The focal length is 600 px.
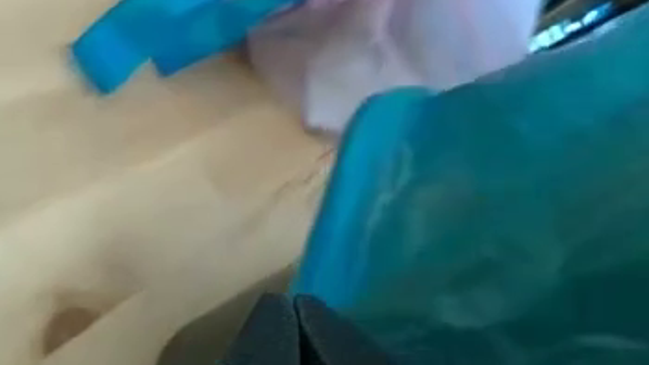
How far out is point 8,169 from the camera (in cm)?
20.5

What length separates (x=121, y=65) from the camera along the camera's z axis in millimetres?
256

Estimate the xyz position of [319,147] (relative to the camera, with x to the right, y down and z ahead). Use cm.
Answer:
(-0.4, -2.2, 39.4)

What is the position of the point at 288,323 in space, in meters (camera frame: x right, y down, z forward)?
(-0.005, 0.021, 0.088)

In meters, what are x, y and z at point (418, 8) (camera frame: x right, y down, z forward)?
(0.049, -0.094, 0.341)

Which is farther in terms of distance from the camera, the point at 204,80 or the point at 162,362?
the point at 204,80

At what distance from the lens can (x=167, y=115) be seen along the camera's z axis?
0.286 metres

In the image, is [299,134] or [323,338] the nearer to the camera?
[323,338]

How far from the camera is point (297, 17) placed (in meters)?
0.318

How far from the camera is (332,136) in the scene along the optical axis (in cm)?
41.0

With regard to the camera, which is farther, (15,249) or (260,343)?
(15,249)

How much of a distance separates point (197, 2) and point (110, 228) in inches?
4.20

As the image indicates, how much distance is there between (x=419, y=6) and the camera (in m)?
0.341

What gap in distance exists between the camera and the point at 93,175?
0.235 metres

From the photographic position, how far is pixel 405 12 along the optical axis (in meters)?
0.343

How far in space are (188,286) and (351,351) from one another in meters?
0.187

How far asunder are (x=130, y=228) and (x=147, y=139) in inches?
1.89

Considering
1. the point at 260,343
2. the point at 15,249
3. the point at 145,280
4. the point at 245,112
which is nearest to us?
the point at 260,343

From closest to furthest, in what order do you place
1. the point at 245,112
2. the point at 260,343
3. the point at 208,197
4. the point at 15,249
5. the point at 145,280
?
the point at 260,343
the point at 15,249
the point at 145,280
the point at 208,197
the point at 245,112

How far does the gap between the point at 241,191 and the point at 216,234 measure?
0.036 meters

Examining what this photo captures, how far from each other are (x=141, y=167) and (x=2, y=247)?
78 mm

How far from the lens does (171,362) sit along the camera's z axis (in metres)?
0.229

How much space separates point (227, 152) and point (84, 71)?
0.087m
